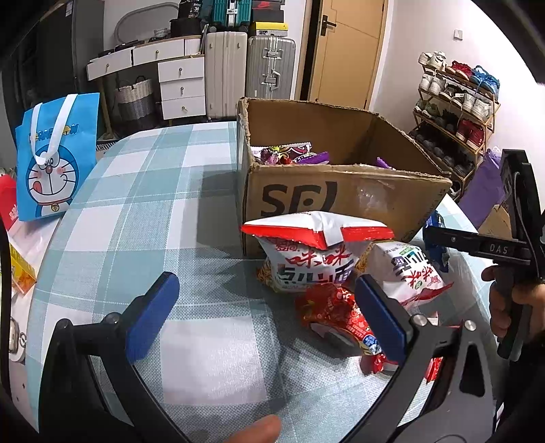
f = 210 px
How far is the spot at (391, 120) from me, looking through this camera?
185.5 cm
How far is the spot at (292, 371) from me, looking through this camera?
12.2 cm
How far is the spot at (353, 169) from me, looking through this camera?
12.8 cm
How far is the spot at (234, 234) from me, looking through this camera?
21.5 cm
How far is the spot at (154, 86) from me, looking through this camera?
129.7 cm
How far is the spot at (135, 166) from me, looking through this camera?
29.5 cm
